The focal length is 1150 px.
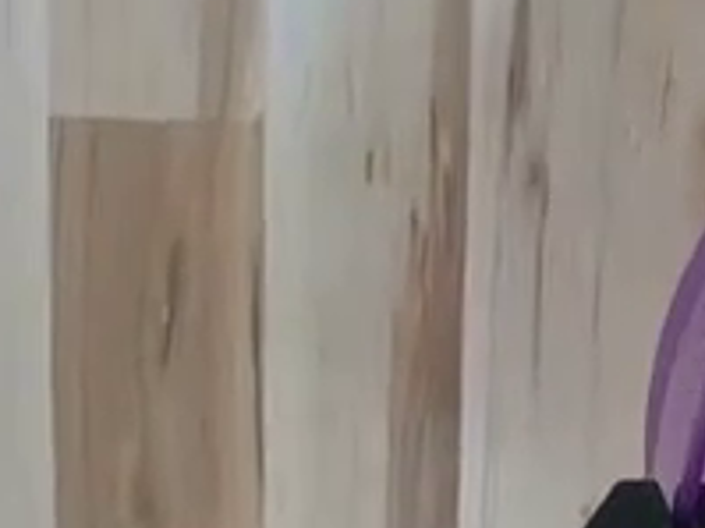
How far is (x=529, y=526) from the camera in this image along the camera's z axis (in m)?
0.268

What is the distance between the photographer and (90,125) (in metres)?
0.261

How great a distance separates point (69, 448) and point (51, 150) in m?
0.064

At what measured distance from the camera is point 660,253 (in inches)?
10.49

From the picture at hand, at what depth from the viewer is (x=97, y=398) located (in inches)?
10.35

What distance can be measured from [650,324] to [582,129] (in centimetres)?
4.9

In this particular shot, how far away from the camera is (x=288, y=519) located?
0.871 feet

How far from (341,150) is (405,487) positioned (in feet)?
0.256

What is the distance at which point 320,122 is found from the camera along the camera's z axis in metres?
0.262

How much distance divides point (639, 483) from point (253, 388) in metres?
0.170

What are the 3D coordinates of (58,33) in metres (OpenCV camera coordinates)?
(-0.060, -0.047, 0.260)

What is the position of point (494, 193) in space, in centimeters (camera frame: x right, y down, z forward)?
(3.3, -1.6, 26.4)

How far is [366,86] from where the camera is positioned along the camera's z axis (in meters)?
0.262

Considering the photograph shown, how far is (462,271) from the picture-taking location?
26.5 cm

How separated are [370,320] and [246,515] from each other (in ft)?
0.172

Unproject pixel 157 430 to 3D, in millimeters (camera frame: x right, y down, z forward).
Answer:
(-42, 37, 264)

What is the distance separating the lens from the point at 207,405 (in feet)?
0.866

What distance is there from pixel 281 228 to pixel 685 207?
94mm
